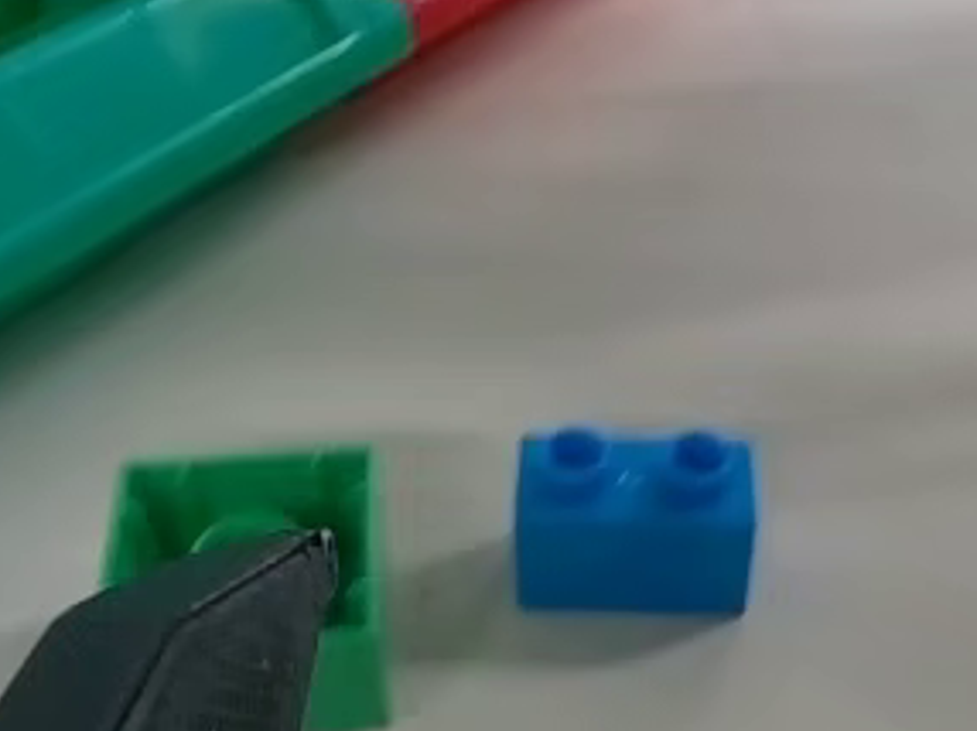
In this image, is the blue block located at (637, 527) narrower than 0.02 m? no
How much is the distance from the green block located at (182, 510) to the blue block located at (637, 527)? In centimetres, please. roughly 5.7 cm
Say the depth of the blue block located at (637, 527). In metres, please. roughly 0.171 m
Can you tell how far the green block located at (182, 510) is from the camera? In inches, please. roughly 6.6 in
